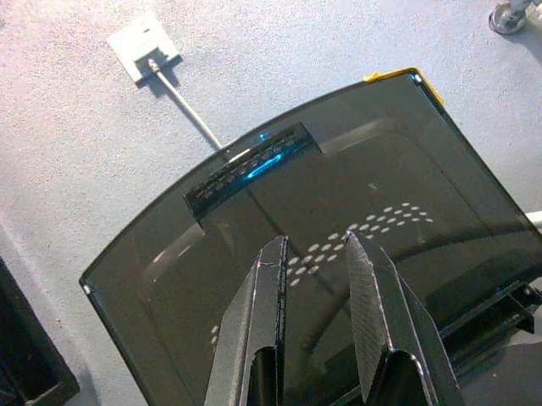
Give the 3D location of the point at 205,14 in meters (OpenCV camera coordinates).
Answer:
(-0.117, -0.330, 0.614)

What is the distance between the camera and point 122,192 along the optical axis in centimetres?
57.9

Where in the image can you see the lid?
(356, 185)

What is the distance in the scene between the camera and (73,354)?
0.514 meters

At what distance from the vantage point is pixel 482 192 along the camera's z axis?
0.359 meters

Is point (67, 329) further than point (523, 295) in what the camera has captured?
Yes

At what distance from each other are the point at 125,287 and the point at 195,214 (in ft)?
0.354

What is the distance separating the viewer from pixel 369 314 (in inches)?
3.19

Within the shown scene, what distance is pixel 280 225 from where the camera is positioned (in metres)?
0.361

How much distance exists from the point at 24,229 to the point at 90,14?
1.310 ft

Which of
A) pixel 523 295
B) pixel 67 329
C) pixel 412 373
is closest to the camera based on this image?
pixel 412 373

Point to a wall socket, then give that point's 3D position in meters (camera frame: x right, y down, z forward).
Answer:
[144,41], at (-0.220, -0.274, 0.596)

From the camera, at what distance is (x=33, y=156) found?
0.590 metres

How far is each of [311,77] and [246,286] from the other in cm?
56.6

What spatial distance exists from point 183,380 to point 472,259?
1.019 ft

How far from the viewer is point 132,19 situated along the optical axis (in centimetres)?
61.6

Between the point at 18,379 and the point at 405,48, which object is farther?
the point at 405,48

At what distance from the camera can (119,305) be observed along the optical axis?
0.363 meters

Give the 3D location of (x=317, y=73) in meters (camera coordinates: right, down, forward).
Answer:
(0.081, -0.220, 0.599)
